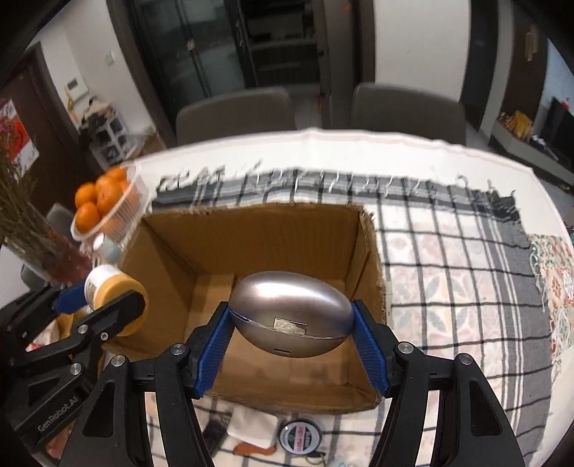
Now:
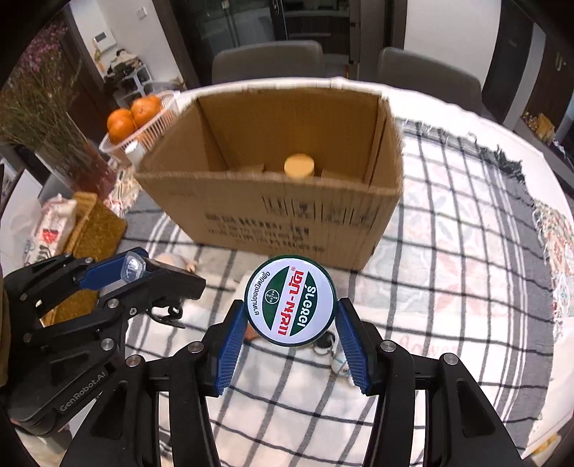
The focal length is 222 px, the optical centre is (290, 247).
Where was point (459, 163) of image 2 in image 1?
[452, 224]
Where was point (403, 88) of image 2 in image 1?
[382, 131]
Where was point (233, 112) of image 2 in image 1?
[187, 231]
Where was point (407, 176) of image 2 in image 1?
[396, 264]
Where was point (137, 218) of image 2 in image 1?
hidden
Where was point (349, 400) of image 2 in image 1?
out of view
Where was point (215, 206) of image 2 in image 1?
hidden
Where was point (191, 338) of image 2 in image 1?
hidden
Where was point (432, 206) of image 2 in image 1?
[424, 296]
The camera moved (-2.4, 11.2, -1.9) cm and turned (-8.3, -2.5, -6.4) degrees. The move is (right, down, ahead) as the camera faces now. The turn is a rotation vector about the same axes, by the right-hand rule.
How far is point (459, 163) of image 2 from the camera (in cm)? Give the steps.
Same point in image 1: (452, 224)
Lens distortion: too large to triangulate
Depth: about 31.4 cm
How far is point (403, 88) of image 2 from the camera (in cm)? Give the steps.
Same point in image 1: (382, 131)
Lens distortion: too large to triangulate
Depth: about 46.7 cm
